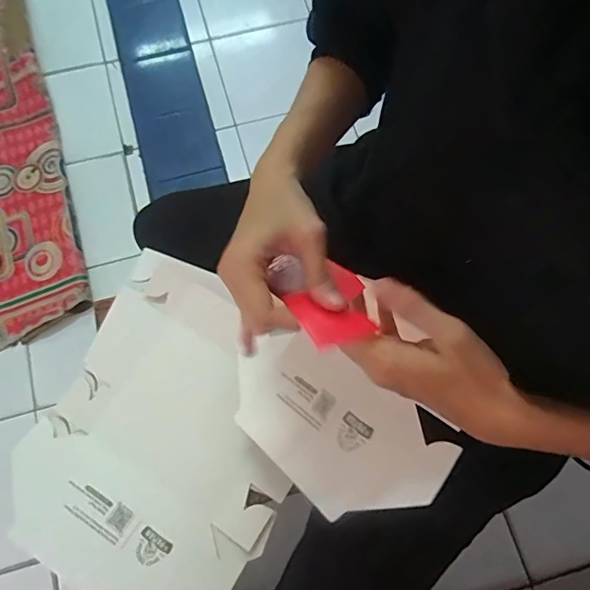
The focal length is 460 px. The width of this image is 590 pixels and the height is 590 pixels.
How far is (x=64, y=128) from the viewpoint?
122.8 centimetres

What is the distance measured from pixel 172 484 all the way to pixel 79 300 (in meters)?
0.682

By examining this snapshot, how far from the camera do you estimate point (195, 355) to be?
584mm

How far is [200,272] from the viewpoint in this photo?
0.598 metres

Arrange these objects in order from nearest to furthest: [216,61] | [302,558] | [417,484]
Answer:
[417,484], [302,558], [216,61]

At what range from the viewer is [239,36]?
1.399m

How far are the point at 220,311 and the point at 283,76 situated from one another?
1.035 meters

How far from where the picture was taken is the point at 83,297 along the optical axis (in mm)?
1067

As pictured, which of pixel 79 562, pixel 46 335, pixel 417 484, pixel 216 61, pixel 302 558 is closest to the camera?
pixel 417 484

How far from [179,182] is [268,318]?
101.9cm

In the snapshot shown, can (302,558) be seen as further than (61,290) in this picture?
No

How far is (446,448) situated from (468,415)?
0.076m

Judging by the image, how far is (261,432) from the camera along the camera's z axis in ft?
1.587

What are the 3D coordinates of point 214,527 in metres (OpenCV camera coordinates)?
(-0.091, 0.264, 0.511)

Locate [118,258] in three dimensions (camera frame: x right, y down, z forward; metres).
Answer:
(-0.432, -0.088, 1.113)

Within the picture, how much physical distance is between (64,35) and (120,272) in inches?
31.47

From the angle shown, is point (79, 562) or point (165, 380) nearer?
point (79, 562)

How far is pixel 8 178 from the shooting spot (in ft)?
3.928

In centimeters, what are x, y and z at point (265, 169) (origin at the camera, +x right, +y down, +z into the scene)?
(-2.2, -9.3, 34.3)

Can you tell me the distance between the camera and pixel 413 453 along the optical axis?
37.2cm

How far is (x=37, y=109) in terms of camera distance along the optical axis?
128.5 cm

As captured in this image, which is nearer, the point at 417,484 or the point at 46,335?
the point at 417,484

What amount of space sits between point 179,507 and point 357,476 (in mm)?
237
